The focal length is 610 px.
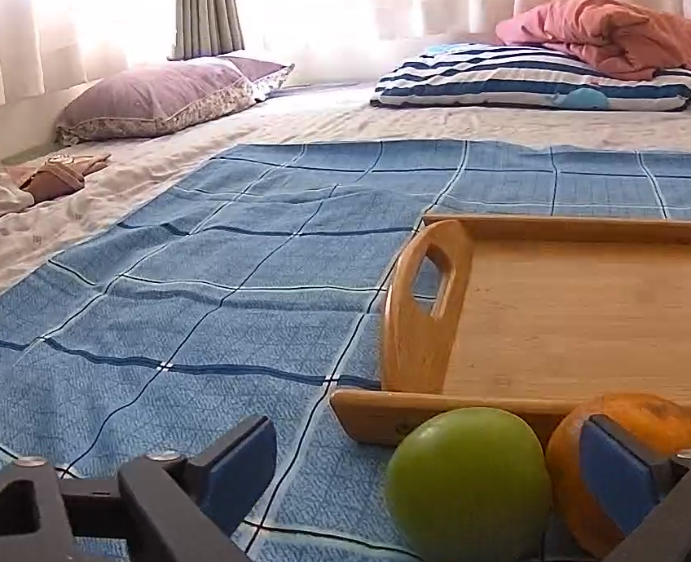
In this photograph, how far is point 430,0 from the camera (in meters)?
1.60

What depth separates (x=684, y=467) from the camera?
89 mm

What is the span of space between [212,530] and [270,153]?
29.11 inches

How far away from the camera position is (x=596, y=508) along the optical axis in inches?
6.58

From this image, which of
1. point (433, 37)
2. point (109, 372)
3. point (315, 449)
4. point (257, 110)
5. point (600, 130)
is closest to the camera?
point (315, 449)

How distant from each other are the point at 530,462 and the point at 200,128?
1.25 metres

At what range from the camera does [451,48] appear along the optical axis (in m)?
1.37

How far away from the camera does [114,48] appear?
142.9 cm

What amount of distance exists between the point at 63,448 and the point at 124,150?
3.252ft

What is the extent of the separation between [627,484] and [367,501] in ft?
0.45

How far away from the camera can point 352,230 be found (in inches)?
19.86

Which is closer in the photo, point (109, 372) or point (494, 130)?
point (109, 372)

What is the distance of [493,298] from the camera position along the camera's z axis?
1.189 feet

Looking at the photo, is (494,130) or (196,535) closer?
(196,535)

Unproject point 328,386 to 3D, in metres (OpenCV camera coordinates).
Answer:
(-0.009, 0.052, 0.301)

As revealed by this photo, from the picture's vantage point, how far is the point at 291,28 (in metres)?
1.73

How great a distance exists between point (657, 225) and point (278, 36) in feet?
5.18

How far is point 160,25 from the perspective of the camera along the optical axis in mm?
1617

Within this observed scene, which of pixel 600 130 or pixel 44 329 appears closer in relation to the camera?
pixel 44 329

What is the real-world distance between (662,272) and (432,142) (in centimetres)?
40.7

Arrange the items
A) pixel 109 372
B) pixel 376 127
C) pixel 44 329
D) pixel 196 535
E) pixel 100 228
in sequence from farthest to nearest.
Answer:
pixel 376 127 → pixel 100 228 → pixel 44 329 → pixel 109 372 → pixel 196 535

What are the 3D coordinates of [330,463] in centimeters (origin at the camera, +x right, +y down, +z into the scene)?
(-0.8, 7.6, 24.6)

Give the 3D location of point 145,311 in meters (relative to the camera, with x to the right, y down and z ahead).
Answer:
(-0.140, 0.021, 0.408)
